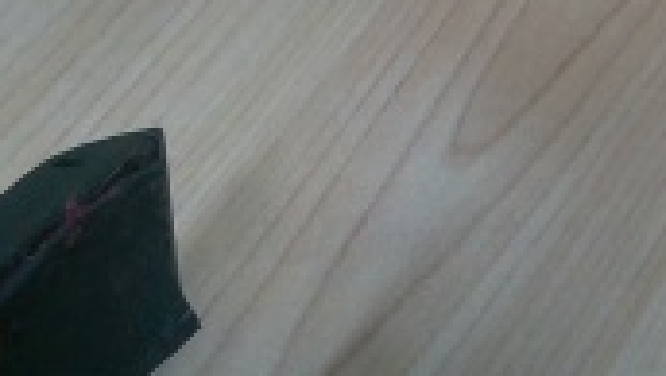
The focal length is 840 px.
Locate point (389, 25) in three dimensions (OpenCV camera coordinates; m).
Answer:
(0.010, -0.028, 0.141)

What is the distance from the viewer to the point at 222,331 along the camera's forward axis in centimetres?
12.4

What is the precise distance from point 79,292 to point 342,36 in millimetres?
75

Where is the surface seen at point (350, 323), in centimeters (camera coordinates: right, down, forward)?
(0.3, 1.9, 11.9)

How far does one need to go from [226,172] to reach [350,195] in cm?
2.1

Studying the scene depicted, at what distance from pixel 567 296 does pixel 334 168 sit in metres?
0.041

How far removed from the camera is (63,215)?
8.1 centimetres

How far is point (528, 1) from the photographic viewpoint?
0.444 ft

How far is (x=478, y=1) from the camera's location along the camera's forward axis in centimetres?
13.8

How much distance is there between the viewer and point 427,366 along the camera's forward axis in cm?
11.3

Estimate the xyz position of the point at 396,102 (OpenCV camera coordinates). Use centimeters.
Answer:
(1.1, -1.4, 13.4)

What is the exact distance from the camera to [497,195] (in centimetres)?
12.1

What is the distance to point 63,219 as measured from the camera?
3.17 inches

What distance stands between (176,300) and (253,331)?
0.017m

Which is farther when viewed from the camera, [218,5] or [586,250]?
[218,5]

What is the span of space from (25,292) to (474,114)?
75 millimetres

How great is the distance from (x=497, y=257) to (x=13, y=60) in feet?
0.320

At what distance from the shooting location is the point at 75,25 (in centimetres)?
16.1

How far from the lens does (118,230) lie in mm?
88
